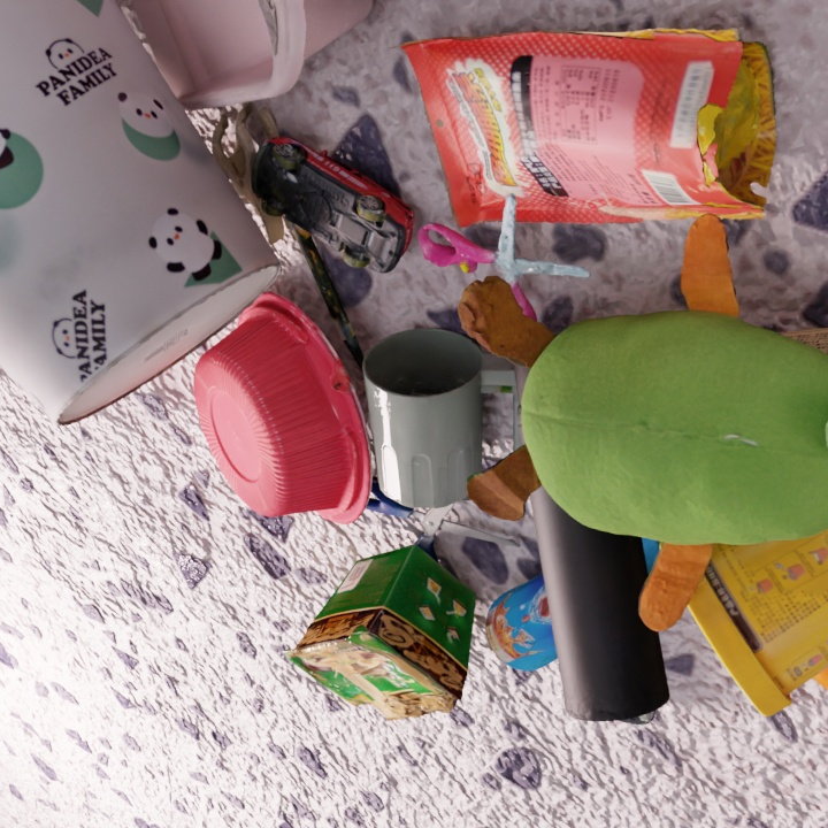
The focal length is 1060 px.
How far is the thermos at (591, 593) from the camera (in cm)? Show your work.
Edge pixels: (544, 489), (586, 720)
Physical span across the view ≈ 14.8 cm
Apparent span = √((586 - 544)² + (720 - 489)²) = 235 px
Distance = focal length × physical span / apparent span = 1060 × 14.8 / 235 = 66.8 cm
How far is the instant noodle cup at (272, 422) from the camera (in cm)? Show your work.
Edge pixels: (254, 300), (348, 524)
Physical span across the view ≈ 18.6 cm
Apparent span = √((348 - 254)² + (524 - 300)²) = 243 px
Distance = focal length × physical span / apparent span = 1060 × 18.6 / 243 = 81.1 cm
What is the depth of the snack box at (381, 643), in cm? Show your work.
Edge pixels: (449, 571), (350, 702)
Physical span across the view ≈ 13.4 cm
Apparent span = √((449 - 350)² + (702 - 571)²) = 164 px
Distance = focal length × physical span / apparent span = 1060 × 13.4 / 164 = 86.6 cm
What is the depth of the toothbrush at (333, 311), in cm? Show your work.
Edge pixels: (291, 223), (360, 374)
Physical span across the view ≈ 12.4 cm
Apparent span = √((360 - 291)² + (374 - 223)²) = 166 px
Distance = focal length × physical span / apparent span = 1060 × 12.4 / 166 = 79.2 cm
